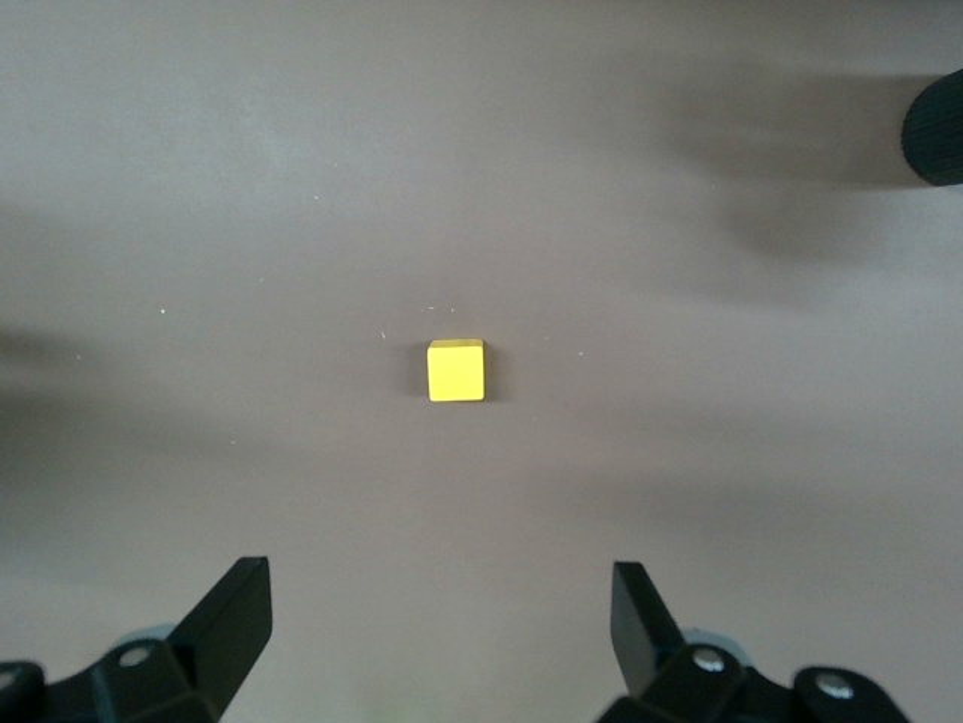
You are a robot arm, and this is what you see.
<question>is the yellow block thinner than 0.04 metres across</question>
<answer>No.</answer>
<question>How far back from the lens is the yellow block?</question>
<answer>Approx. 0.518 metres.</answer>
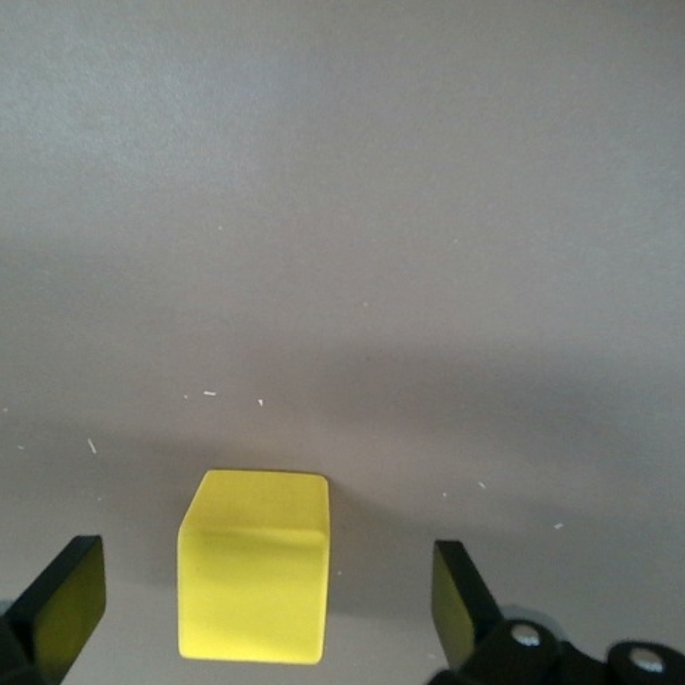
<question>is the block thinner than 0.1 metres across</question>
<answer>Yes.</answer>
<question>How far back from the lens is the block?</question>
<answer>Approx. 0.164 metres.</answer>
